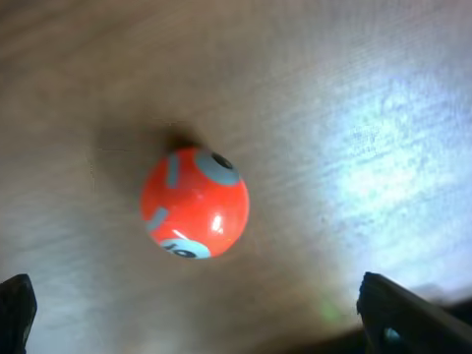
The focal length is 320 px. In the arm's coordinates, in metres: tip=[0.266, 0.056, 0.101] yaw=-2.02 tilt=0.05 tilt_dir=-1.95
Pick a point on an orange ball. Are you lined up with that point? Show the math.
Orange ball: at (195, 196)
Where the gripper would land: (183, 199)
Error right in the image ≈ 0.005 m
Error up in the image ≈ 0.000 m
Image right, in the arm's axes = (cos(yaw), sin(yaw)) = (cos(-2.02), sin(-2.02)) = (-0.434, -0.901)
Image up, in the arm's axes = (-sin(yaw), cos(yaw)) = (0.901, -0.434)
Move = error right × image right + error up × image up = 0.005 × (-0.434, -0.901) + 0.000 × (0.901, -0.434) = (-0.002, -0.005) m
Target = tip + move = (0.266, 0.056) + (-0.002, -0.005) = (0.264, 0.051) m
Distance to move = √((-0.002)² + (-0.005)²) = 0.005 m
Lined up (within 0.02 m)? 0.005 < 0.02, so yes
